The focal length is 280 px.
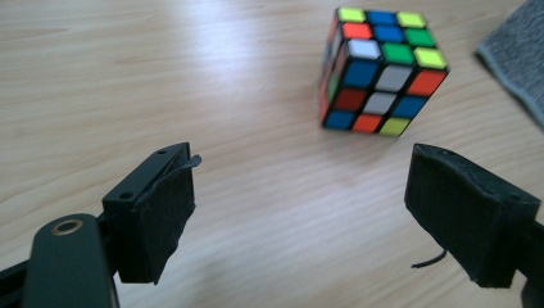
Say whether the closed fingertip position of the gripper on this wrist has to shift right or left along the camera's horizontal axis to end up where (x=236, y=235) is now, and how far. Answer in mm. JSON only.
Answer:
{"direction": "left", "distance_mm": 28}

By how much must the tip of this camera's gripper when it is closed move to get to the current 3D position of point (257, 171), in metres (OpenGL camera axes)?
(-0.018, -0.008, -0.054)

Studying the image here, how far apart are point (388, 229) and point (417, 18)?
0.433ft

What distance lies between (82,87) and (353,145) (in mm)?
190

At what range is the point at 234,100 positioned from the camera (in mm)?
198

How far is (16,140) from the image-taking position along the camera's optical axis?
6.41 inches

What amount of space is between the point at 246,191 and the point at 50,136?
0.12 m

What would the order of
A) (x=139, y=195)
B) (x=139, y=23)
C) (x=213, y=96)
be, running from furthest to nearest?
(x=139, y=23)
(x=213, y=96)
(x=139, y=195)

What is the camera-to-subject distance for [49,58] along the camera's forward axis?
0.680 ft

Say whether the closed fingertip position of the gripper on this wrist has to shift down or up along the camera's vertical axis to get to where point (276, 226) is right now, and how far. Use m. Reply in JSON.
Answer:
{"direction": "down", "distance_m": 0.036}

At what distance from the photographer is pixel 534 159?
0.628ft

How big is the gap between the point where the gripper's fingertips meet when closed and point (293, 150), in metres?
0.07

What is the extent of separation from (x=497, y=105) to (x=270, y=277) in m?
0.23

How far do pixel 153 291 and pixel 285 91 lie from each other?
0.495 feet

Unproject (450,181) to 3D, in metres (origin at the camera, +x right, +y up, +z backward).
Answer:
(0.051, -0.008, -0.078)

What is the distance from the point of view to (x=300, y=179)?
0.17 metres

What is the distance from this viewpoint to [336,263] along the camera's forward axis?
0.453ft

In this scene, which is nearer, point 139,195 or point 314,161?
point 139,195

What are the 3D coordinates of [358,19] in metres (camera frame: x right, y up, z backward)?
(0.053, 0.082, -0.169)

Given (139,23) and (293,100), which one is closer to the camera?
(293,100)

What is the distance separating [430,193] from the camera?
87mm

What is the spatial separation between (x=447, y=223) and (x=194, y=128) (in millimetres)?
146

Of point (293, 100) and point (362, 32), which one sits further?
point (293, 100)

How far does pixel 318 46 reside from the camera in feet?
0.81

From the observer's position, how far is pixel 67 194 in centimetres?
14.7

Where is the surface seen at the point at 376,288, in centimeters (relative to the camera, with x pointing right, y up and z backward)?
(5.0, -6.4, -13.3)

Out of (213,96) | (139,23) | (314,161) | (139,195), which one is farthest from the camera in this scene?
(139,23)
